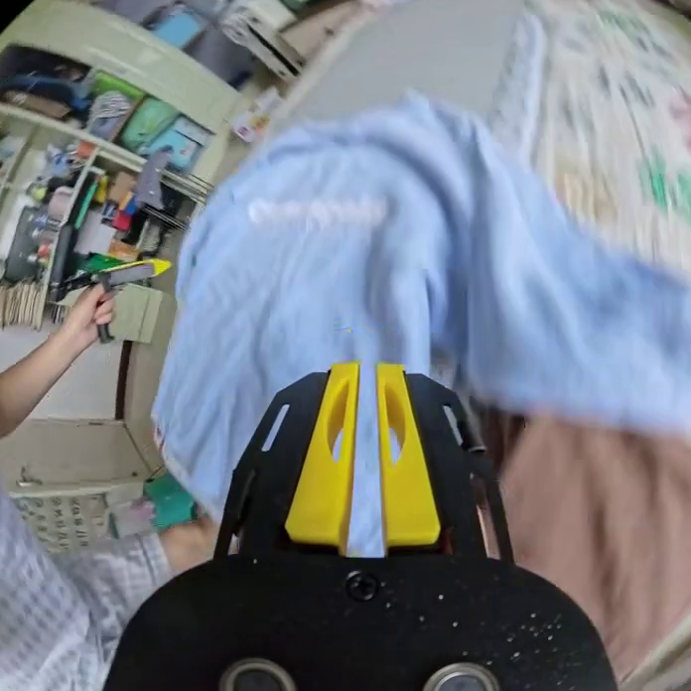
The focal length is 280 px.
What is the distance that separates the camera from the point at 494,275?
0.728ft

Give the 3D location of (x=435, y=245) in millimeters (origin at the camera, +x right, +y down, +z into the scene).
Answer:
(91, -104, 272)

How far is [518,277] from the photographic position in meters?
0.212

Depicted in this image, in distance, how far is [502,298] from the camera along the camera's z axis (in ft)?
0.704

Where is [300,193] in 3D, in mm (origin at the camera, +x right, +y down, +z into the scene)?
(-73, -237, 404)

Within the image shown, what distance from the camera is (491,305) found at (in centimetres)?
22.2

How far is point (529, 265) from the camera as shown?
209mm

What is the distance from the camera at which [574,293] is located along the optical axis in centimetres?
18.9

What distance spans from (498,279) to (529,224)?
7.0 centimetres

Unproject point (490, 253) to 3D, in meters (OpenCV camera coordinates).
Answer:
(0.132, -0.087, 0.231)

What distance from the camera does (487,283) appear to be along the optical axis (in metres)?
0.227

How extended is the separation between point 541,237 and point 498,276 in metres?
0.062

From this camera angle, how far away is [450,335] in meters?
0.265

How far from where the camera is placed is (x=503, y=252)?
0.224 metres
